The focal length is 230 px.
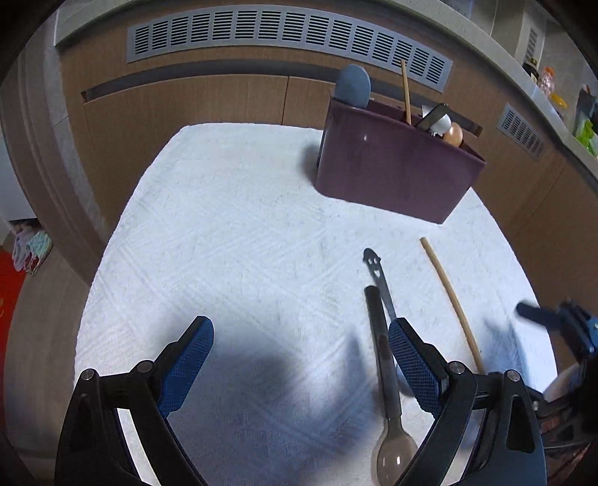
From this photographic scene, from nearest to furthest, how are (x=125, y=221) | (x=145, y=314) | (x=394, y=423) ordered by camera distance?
(x=394, y=423)
(x=145, y=314)
(x=125, y=221)

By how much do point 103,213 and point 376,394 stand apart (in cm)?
73.3

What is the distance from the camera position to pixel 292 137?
336 mm

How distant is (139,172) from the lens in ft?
1.33

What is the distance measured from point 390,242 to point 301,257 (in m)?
0.10

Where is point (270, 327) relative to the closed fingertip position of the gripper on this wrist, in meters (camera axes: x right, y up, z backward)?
(-0.019, -0.016, -0.019)

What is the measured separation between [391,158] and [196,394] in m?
0.25

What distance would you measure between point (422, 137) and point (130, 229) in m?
0.29

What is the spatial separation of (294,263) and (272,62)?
1.110 feet

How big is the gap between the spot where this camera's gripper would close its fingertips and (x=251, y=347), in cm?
4.2

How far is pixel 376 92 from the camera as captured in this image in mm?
329

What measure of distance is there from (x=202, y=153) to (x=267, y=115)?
16.2cm

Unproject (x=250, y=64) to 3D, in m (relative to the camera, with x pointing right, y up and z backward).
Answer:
(-0.082, 0.313, -0.281)

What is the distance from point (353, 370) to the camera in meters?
0.14

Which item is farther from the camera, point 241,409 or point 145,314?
point 145,314

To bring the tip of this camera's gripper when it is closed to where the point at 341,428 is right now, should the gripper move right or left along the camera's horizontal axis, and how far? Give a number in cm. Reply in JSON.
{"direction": "right", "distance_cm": 2.6}

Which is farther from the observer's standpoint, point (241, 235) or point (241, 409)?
point (241, 235)

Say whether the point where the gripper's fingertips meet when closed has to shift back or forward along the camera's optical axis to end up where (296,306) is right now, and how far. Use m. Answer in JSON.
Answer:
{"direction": "forward", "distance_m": 0.032}

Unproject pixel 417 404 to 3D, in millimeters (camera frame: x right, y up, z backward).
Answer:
(85, -110, -124)

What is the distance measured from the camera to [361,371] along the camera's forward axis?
13.8 centimetres

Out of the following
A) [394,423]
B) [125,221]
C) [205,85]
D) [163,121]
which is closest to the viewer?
[394,423]

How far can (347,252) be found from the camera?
0.20 meters

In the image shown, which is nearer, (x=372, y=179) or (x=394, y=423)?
(x=394, y=423)

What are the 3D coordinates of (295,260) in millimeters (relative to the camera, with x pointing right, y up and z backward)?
(-4, -6, -188)

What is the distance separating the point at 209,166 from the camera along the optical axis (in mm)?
251

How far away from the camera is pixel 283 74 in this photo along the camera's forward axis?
0.30 metres

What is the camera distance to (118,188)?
42.6 centimetres
